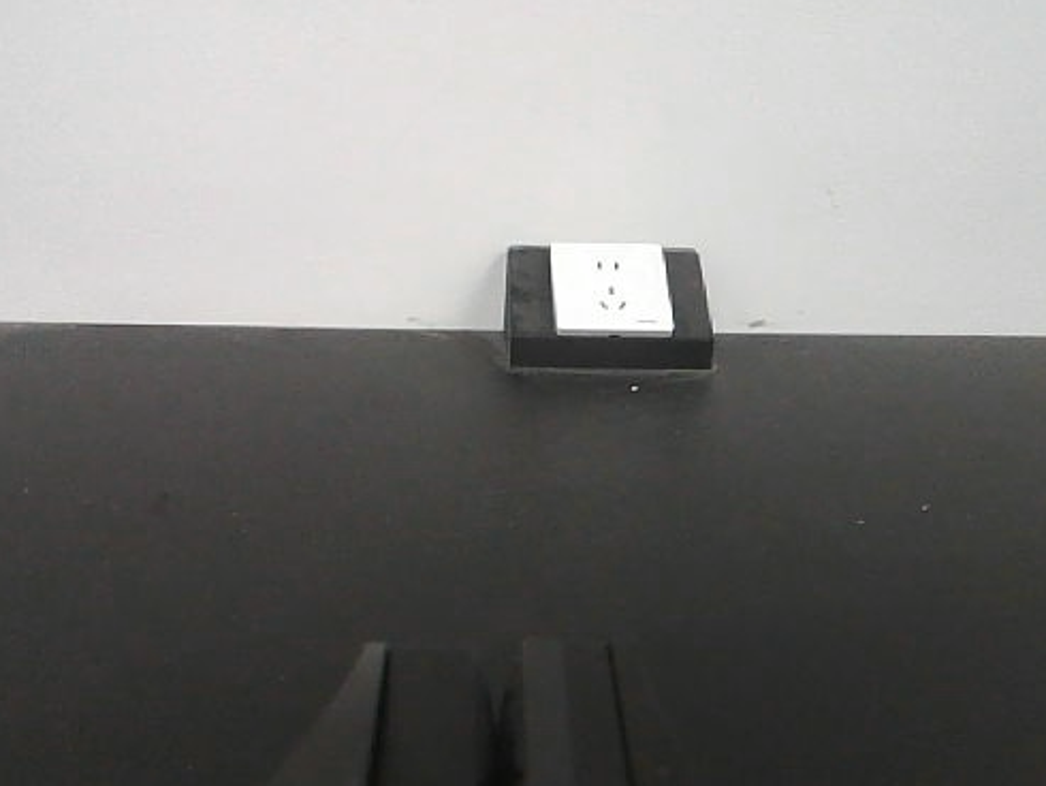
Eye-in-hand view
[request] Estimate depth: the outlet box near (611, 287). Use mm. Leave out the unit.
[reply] 764
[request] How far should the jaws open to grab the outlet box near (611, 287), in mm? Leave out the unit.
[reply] 83
